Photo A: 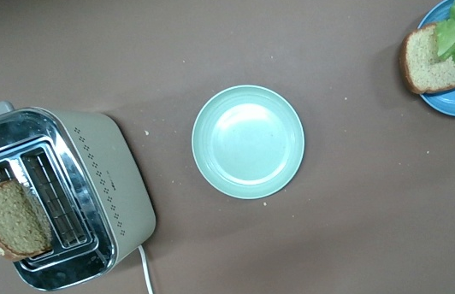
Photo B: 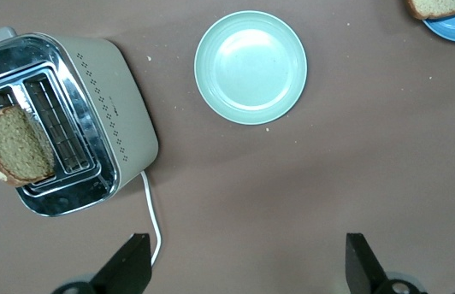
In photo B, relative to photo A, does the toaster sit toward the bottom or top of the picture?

top

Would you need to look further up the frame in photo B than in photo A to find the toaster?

yes

